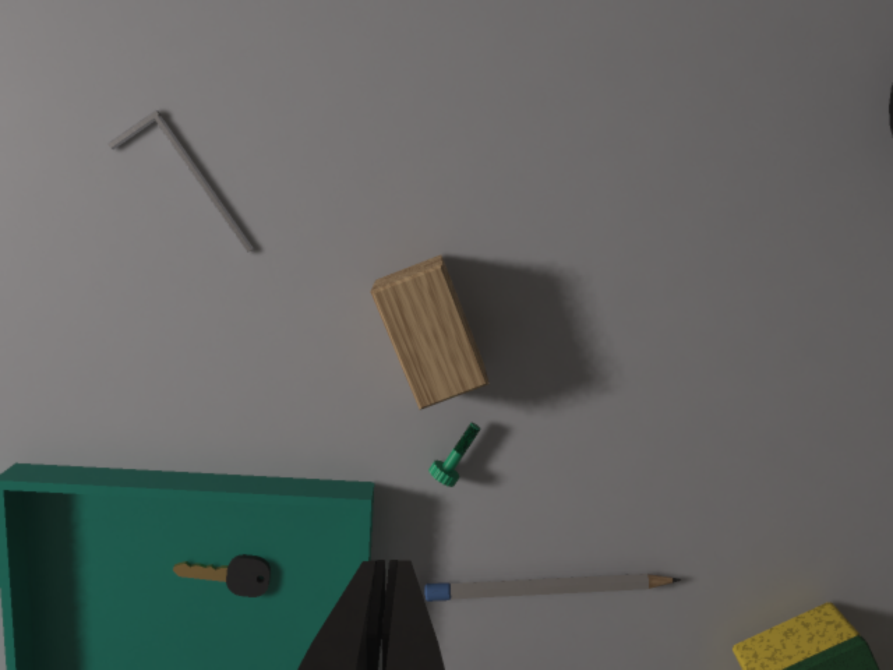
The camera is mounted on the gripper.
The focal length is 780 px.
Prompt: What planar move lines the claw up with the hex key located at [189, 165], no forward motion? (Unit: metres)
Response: 0.096 metres left and 0.079 metres up.

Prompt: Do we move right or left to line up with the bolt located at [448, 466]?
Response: Right.

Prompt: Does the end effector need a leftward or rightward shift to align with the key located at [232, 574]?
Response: Left.

